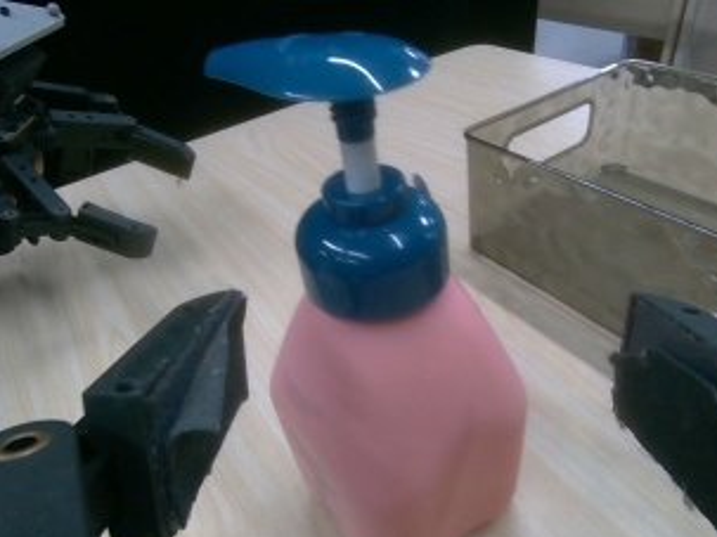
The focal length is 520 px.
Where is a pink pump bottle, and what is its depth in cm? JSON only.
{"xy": [398, 396], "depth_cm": 12.8}
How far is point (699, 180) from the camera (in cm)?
33.4
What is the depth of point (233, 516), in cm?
20.9
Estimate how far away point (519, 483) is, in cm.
20.6
